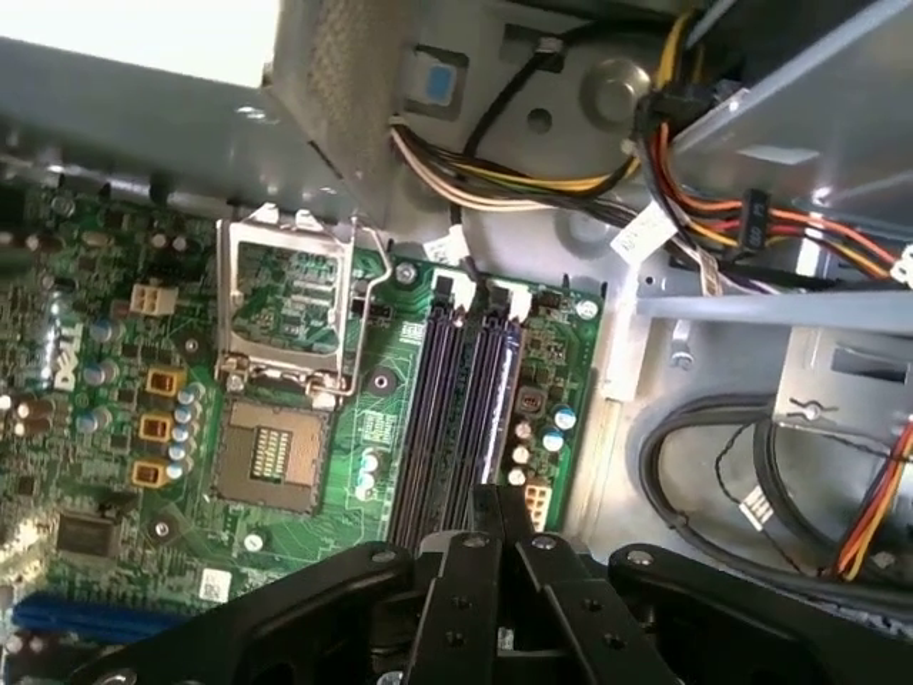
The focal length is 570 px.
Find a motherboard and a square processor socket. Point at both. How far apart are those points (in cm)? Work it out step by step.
Motherboard: pixel (254, 396), depth ≈ 22.0 cm
Square processor socket: pixel (274, 448), depth ≈ 22.3 cm
Gap across the image ≈ 2.2 cm
Depth gap = 22.3 − 22.0 = 0.3 cm
Straight-line distance = √(gap across the image² + depth gap²) = √(2.2² + 0.3²) = 2.2 cm
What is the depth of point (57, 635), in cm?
22.4
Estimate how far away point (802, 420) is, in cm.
18.5
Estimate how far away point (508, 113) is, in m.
0.225
